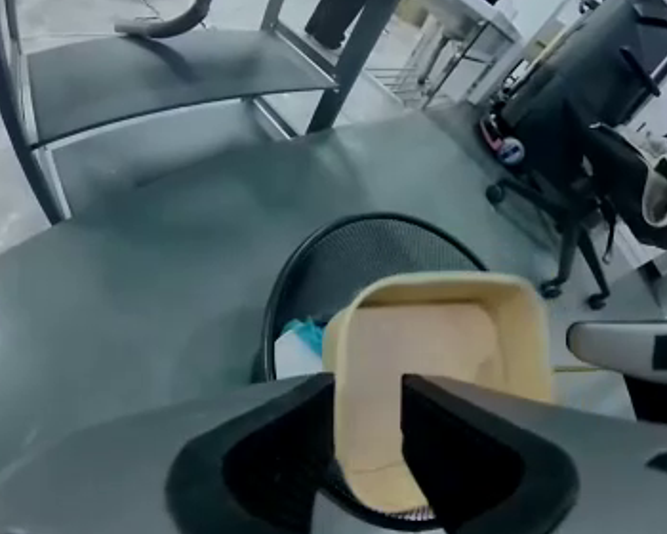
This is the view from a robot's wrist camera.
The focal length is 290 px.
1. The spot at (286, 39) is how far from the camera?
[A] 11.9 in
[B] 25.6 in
[B]
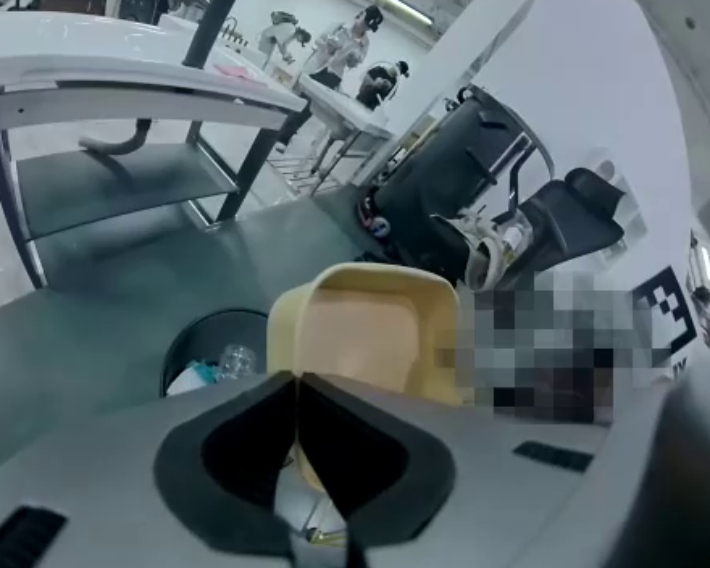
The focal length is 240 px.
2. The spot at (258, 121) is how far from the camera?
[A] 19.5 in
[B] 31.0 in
[A]
